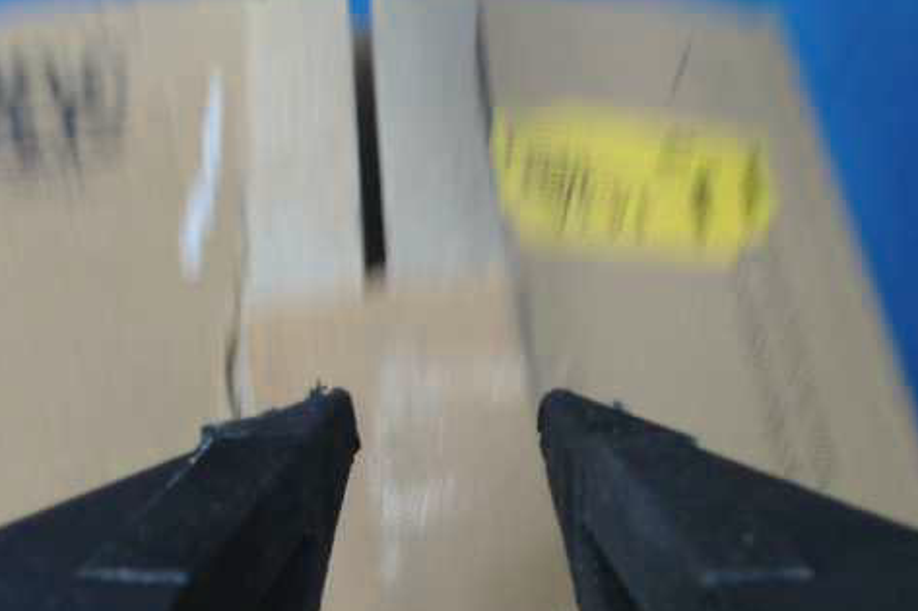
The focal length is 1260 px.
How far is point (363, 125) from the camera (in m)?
0.273
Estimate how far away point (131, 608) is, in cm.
8.4
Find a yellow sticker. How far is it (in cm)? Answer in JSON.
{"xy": [598, 181], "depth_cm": 26.1}
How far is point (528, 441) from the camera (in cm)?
22.2
